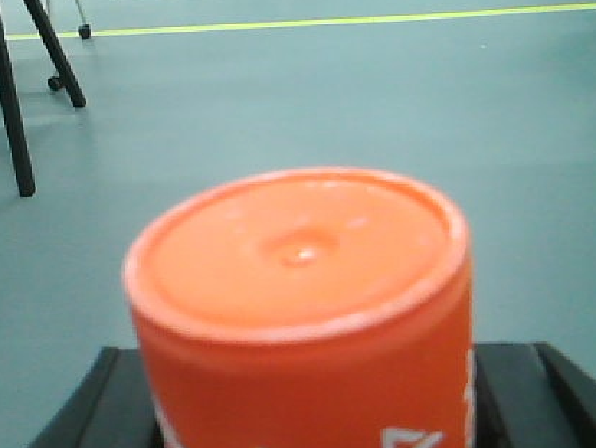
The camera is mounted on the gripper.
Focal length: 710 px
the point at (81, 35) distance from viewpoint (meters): 3.02
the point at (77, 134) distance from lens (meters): 2.34
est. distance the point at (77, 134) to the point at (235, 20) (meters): 1.02
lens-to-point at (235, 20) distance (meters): 3.04
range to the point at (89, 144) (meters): 2.27
